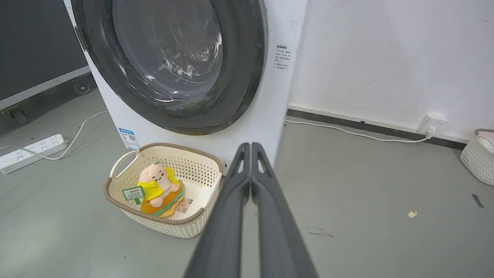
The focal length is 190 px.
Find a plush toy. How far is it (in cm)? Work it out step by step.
Pixel: (163, 188)
Edge pixels: (138, 183), (182, 194)
Apparent size = √((182 - 138)² + (194 - 183)²) = 45 px
Physical size ≈ 13.7 cm
Distance from the camera = focal length · physical size / apparent size = 190 · 13.7 / 45 = 57.8 cm
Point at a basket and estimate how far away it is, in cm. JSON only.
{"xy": [196, 166], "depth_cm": 65.2}
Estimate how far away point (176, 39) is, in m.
0.49
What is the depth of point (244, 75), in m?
0.39
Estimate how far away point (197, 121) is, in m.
0.51
